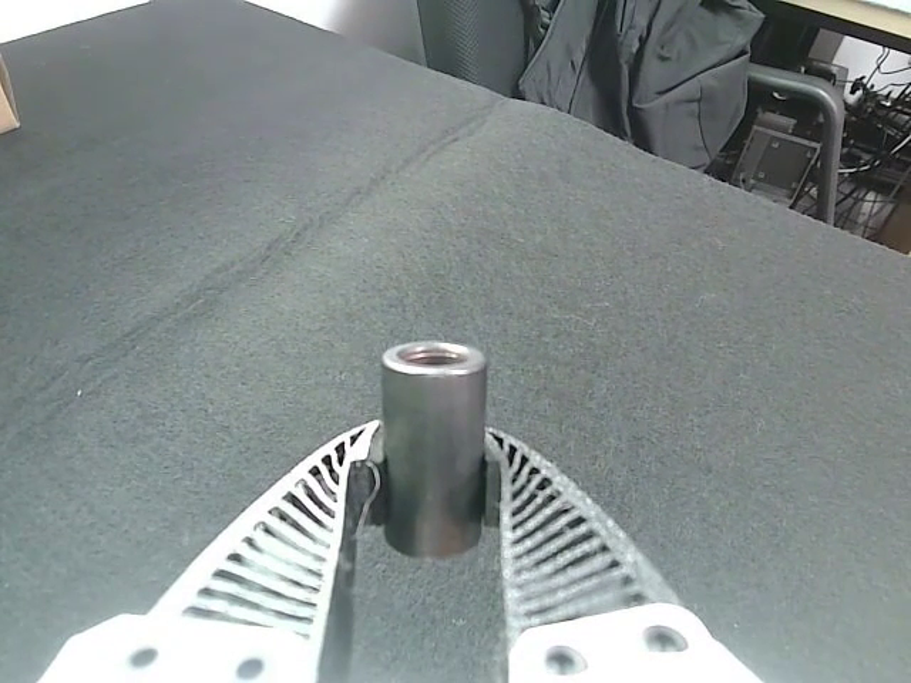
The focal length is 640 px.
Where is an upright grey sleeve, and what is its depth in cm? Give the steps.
Location: (434, 443)
Edge pixels: (427, 557), (431, 342)
Apparent size = sqrt((431 - 427)^2 + (557 - 342)^2) = 215 px
Real size: about 4.1 cm
Distance = focal length * real size / apparent size = 640 * 4.1 / 215 = 12.2 cm
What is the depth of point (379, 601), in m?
0.22
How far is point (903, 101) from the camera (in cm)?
157.3
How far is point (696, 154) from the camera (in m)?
0.85
